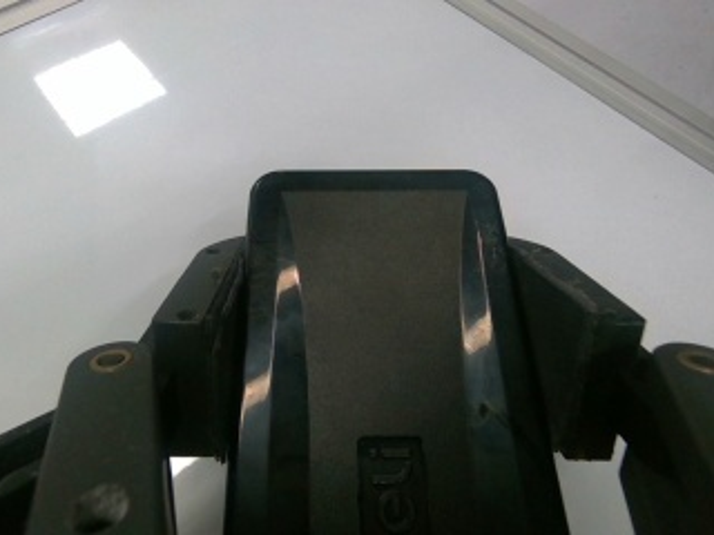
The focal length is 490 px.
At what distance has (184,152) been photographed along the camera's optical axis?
148 millimetres

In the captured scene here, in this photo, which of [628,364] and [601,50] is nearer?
[628,364]

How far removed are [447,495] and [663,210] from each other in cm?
12.0

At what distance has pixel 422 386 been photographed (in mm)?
79

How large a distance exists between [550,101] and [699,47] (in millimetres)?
71

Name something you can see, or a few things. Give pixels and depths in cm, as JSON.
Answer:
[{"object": "black eraser", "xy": [373, 335], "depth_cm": 8.3}]

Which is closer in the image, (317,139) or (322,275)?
(322,275)

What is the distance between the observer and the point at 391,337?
0.083m

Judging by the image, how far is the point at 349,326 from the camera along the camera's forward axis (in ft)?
0.275

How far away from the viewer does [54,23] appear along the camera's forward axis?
177mm

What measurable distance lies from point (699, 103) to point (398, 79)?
0.340 ft

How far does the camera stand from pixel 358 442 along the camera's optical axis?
74 mm

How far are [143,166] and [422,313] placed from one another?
10.5cm

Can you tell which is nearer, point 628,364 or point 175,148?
point 628,364

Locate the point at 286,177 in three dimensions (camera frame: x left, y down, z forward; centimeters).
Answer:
(1.5, -1.9, 9.9)

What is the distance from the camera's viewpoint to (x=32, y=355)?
112mm

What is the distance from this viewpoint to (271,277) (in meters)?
0.088

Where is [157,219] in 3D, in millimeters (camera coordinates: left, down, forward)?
(57, -14, 135)
